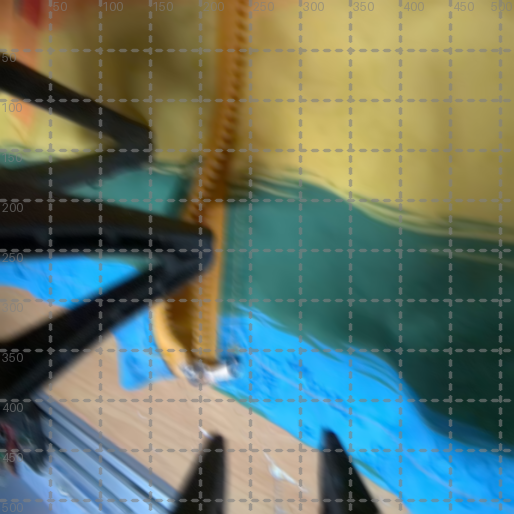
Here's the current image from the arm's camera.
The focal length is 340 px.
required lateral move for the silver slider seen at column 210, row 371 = left
